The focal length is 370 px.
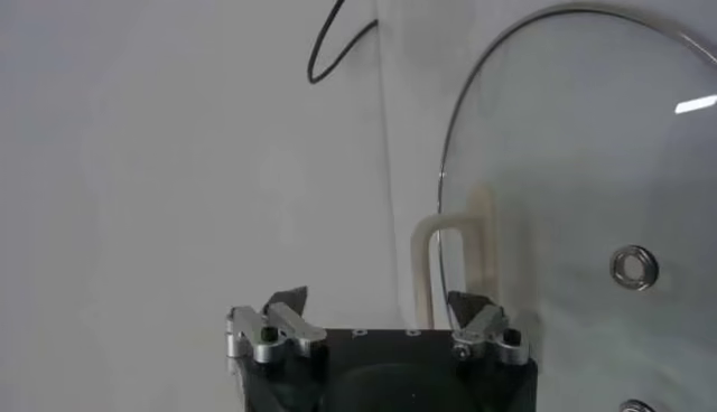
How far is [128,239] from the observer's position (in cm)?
53.3

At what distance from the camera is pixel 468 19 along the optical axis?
26.7 centimetres

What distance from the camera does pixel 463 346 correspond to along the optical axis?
0.149 m

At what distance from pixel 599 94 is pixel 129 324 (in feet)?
2.063

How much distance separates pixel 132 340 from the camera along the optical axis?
544 mm

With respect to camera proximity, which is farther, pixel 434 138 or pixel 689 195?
pixel 434 138

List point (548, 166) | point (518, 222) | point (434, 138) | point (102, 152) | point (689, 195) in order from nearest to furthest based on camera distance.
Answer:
point (689, 195)
point (548, 166)
point (518, 222)
point (434, 138)
point (102, 152)

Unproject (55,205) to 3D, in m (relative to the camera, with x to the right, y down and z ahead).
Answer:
(-0.431, -0.003, 0.514)

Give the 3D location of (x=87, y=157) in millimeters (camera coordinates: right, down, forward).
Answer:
(-386, -71, 516)

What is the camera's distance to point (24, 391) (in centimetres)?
52.8

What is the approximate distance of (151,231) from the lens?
53.7cm

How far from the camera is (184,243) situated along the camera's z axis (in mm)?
546

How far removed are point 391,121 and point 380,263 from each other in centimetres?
22.3

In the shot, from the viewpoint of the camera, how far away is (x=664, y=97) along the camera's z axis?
126 millimetres

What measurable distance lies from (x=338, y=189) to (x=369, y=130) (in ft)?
0.341

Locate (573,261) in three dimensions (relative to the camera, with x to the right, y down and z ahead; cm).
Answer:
(10.3, 2.6, 17.7)

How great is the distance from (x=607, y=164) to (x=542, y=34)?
0.076 m

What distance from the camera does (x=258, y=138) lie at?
554mm

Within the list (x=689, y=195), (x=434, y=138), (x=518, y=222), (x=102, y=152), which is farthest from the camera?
(x=102, y=152)

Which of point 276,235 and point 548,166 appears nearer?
point 548,166

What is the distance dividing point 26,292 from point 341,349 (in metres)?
0.593

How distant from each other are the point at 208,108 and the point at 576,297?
20.59 inches

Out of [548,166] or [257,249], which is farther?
[257,249]
